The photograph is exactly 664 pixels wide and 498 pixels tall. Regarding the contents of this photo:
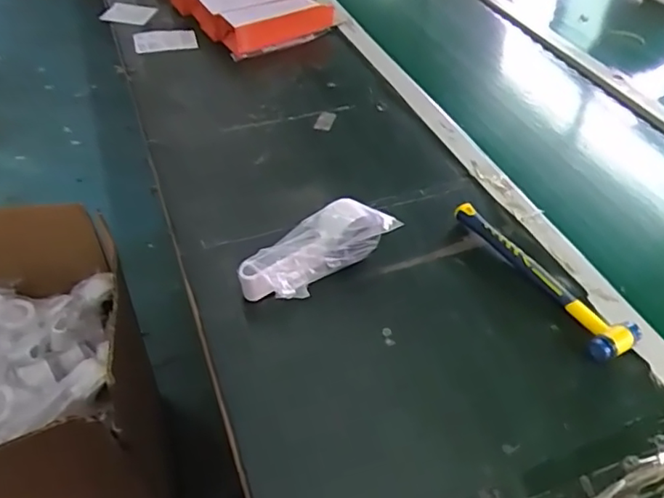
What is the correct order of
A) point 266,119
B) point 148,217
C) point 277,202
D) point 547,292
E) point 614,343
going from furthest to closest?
point 148,217 > point 266,119 > point 277,202 > point 547,292 > point 614,343

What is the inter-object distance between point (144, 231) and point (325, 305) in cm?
139.1

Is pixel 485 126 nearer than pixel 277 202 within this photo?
No

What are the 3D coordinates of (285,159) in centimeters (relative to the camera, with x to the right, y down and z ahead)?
(-6.6, -12.7, 81.0)

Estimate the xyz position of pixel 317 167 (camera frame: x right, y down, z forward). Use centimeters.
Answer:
(-2.1, -11.7, 81.4)

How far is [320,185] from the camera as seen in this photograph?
2.596 ft

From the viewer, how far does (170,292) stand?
1504mm

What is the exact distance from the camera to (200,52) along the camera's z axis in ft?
3.346

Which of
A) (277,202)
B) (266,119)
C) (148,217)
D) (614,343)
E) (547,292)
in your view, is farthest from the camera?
(148,217)

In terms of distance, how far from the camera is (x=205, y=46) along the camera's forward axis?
3.403ft

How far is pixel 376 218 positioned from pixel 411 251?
3.13 inches

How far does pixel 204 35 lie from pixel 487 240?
68.5 centimetres

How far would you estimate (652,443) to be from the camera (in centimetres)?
50.8

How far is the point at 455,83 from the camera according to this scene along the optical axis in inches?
44.85

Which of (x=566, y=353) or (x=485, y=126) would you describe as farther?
(x=485, y=126)

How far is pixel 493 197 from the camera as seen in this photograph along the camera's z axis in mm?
760

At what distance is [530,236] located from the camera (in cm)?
70.8

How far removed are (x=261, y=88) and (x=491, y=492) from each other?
27.45 inches

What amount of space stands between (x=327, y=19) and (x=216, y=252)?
0.608 m

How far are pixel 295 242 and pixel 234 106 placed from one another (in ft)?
1.240

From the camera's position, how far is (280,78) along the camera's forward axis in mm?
979

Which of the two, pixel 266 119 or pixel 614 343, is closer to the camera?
pixel 614 343

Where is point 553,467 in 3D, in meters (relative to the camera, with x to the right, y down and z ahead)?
(0.194, 0.191, 0.500)
